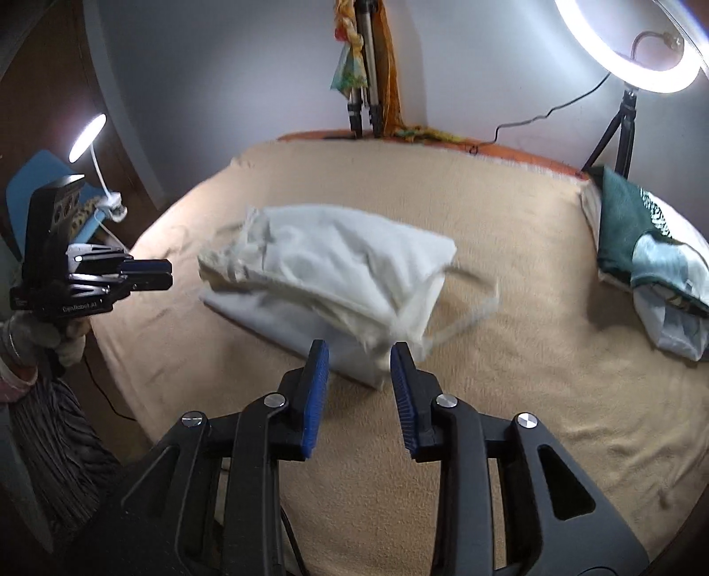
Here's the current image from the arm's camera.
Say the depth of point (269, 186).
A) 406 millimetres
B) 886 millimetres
A
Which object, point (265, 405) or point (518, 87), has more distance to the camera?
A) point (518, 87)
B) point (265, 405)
A
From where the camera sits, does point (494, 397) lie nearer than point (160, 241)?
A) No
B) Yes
B
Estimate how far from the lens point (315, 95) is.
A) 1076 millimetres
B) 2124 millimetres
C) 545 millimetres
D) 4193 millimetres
C
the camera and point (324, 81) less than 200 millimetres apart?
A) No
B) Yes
A
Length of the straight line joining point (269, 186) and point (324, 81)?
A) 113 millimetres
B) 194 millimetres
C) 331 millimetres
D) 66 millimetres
C
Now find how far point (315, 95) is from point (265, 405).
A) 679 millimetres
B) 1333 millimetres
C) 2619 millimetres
A
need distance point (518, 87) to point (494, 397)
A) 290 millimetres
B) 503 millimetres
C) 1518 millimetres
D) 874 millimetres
B
